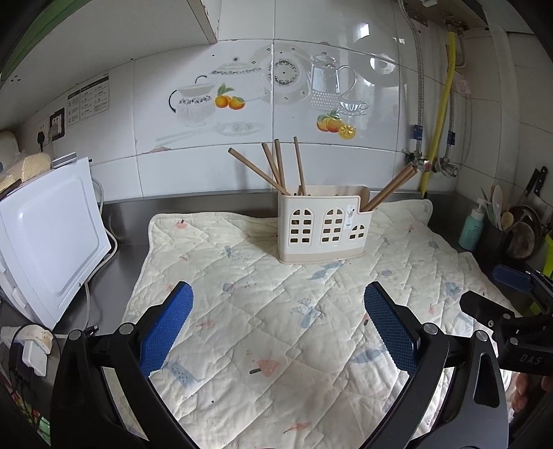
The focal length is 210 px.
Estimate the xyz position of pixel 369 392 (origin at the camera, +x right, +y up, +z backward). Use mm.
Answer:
(110, -205, -181)

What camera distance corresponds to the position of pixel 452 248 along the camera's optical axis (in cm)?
45.0

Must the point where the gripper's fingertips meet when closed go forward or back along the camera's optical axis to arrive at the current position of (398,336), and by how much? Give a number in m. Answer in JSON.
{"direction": "back", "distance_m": 0.062}

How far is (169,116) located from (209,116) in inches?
3.71

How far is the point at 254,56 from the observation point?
354mm

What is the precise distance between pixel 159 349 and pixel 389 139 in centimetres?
59.5

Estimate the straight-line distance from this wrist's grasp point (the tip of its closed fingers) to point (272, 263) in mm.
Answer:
298

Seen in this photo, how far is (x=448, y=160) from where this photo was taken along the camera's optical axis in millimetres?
465

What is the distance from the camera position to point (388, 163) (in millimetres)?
504

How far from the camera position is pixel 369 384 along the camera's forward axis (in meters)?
0.190

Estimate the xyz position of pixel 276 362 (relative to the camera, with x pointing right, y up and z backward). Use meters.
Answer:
(-0.003, -0.176, -0.230)

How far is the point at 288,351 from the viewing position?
246mm

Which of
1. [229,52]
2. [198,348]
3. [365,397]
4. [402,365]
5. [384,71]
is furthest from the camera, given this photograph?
[384,71]

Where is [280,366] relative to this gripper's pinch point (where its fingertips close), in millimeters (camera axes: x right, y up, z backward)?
(2, -145, -94)

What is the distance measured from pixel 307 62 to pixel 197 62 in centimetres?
24.1

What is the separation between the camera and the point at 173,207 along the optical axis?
1.515 feet

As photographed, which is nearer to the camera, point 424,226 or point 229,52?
point 229,52

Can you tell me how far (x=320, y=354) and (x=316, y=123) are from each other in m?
0.448

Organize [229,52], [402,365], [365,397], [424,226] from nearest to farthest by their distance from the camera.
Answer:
1. [402,365]
2. [365,397]
3. [229,52]
4. [424,226]

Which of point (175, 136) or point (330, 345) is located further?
point (175, 136)

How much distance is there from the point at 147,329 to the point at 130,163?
505 mm

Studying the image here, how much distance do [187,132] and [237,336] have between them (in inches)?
16.29

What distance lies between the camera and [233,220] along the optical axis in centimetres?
47.6

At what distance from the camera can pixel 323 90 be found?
0.407m

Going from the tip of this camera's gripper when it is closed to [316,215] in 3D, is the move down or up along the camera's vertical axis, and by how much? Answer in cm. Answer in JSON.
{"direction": "up", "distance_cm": 5.0}

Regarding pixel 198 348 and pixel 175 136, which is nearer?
pixel 198 348

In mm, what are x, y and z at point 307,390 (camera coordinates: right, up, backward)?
(34, -197, -193)
